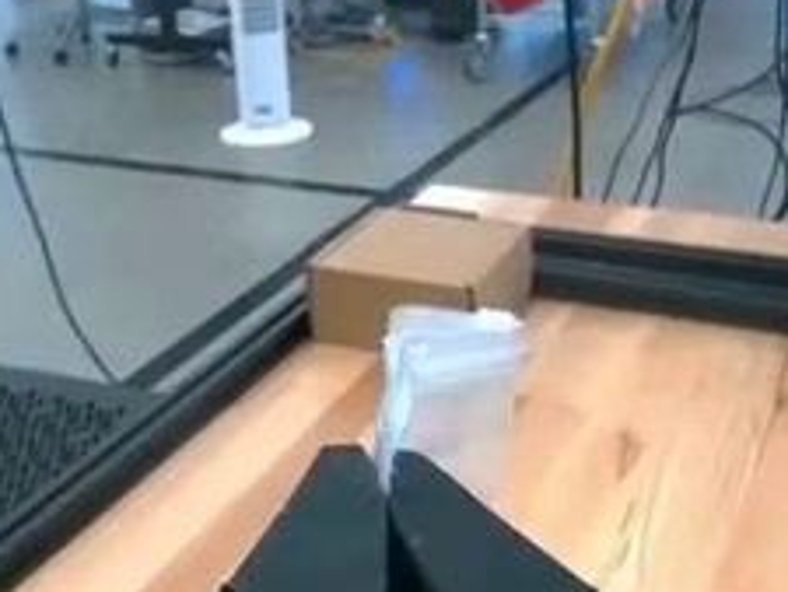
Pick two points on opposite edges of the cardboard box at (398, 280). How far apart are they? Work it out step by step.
Physical size ≈ 14.0 cm
Edges: (309, 280), (530, 280)
Size in the image = 530 - 309 = 221 px
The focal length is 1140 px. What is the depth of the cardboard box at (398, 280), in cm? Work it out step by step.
Depth = focal length * physical size / size in the image = 1140 * 14.0 / 221 = 72.2 cm
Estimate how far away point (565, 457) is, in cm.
56.9
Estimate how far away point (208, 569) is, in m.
0.51
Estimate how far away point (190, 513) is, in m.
0.55
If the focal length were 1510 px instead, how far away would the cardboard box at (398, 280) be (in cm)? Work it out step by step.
Depth = focal length * physical size / size in the image = 1510 * 14.0 / 221 = 95.7 cm
